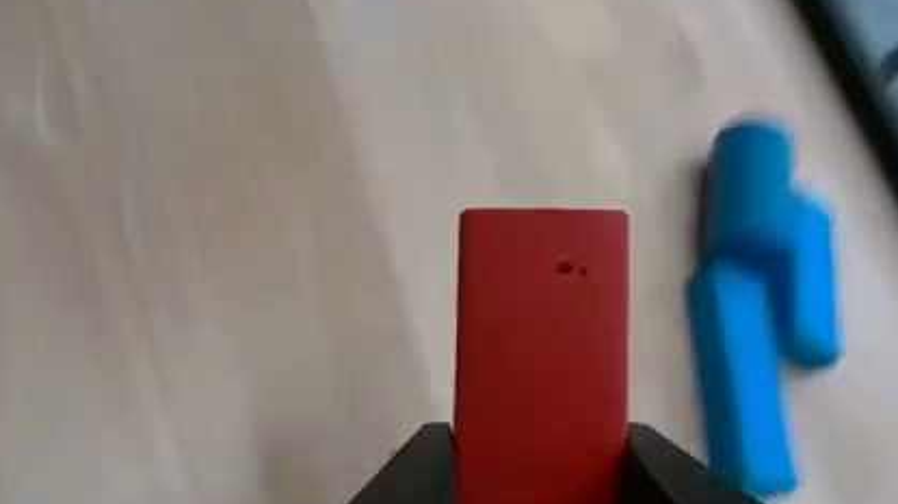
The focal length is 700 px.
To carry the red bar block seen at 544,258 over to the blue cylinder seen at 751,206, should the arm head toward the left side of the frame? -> no
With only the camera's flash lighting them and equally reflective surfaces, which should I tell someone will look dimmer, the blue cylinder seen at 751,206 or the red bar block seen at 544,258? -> the blue cylinder
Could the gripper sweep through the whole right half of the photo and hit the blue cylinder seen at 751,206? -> yes
